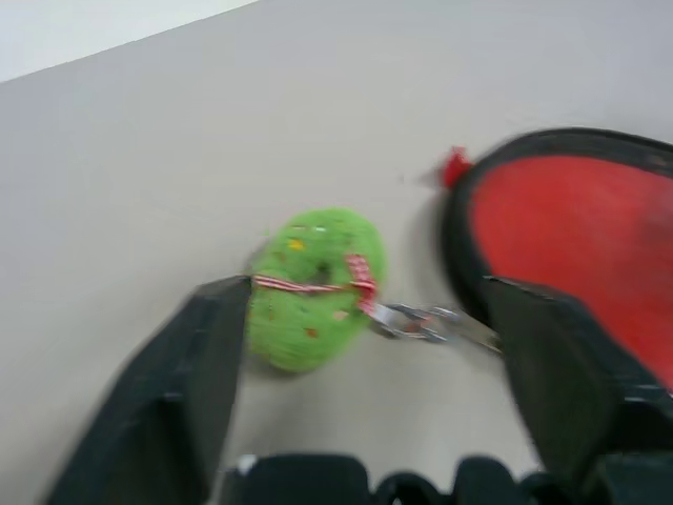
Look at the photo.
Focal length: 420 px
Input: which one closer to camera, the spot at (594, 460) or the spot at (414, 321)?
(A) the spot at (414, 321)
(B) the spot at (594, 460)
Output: B
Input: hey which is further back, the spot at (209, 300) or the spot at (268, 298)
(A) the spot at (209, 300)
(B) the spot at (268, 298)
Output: B
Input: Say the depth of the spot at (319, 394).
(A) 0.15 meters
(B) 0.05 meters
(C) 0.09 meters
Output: A
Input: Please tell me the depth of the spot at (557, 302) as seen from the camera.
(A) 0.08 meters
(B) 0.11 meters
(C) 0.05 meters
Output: A
